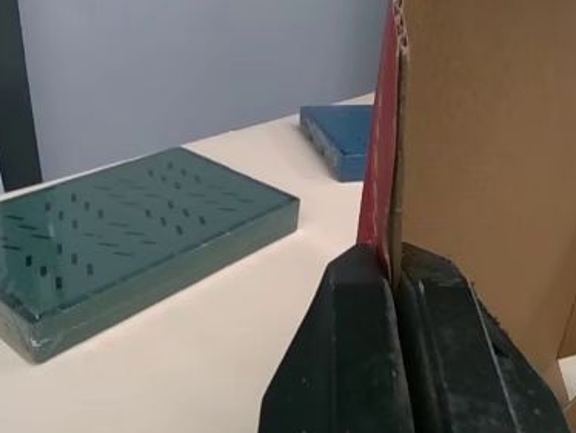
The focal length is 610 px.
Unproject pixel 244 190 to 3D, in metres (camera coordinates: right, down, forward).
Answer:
(-0.037, -0.023, 0.528)

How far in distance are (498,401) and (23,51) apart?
790 millimetres

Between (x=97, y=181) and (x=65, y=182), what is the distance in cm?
2.7

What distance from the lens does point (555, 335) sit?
30.9 centimetres

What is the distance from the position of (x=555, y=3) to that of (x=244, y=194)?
354mm

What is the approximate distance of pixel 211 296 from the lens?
1.475 ft

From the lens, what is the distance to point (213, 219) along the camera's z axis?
1.573 feet

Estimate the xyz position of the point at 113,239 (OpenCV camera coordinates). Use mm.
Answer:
(-125, 16, 448)

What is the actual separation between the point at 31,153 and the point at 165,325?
477mm

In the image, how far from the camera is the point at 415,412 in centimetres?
6.4

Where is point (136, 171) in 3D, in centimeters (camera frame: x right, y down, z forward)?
(-13.6, -4.1, 55.6)

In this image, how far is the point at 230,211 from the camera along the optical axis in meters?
0.491

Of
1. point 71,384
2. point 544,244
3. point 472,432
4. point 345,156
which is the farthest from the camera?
point 345,156

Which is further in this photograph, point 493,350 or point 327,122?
point 327,122

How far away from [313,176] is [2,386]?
361 mm

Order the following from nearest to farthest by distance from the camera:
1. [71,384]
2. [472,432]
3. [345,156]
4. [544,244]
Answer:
1. [472,432]
2. [544,244]
3. [71,384]
4. [345,156]

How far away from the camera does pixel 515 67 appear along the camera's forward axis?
0.635 ft

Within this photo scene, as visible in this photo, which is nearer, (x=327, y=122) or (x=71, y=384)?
(x=71, y=384)

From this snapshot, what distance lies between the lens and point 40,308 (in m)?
0.369

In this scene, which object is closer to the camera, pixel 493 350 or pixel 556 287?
pixel 493 350

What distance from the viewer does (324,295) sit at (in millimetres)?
75

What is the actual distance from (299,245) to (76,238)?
0.177m

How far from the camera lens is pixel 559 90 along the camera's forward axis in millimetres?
219
